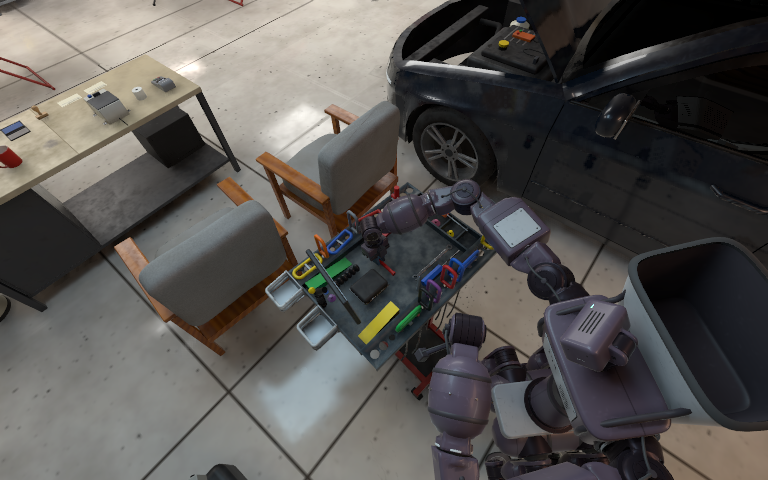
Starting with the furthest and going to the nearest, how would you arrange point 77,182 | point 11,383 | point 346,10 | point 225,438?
point 346,10 > point 77,182 > point 11,383 > point 225,438

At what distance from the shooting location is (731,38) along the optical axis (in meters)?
1.408

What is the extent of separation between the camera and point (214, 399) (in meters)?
1.953

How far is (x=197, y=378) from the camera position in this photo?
79.49 inches

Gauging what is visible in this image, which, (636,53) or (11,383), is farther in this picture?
(11,383)

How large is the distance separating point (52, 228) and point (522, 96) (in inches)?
110.28

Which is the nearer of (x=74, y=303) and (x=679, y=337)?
(x=679, y=337)

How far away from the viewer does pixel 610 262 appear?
235.9 cm

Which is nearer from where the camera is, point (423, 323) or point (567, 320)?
point (567, 320)

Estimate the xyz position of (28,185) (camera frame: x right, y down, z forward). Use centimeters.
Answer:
(-187.7, -28.8, 187.8)

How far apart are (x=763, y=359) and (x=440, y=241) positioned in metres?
0.937

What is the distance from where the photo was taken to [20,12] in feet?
15.622

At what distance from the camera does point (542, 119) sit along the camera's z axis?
1903mm

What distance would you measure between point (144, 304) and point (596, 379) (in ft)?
8.238

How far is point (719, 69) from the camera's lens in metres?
1.437

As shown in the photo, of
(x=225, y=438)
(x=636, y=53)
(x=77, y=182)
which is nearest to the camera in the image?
(x=636, y=53)

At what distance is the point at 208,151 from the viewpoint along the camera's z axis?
287.8 cm

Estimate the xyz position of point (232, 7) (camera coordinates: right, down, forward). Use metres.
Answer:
(-1.983, -3.043, 4.655)

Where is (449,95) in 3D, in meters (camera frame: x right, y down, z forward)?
(0.401, -0.886, 2.180)

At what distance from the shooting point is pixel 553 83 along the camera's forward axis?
6.123 ft

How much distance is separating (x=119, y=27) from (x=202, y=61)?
60.95 inches

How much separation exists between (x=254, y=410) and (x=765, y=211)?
255.4cm

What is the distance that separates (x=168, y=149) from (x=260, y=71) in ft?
5.173
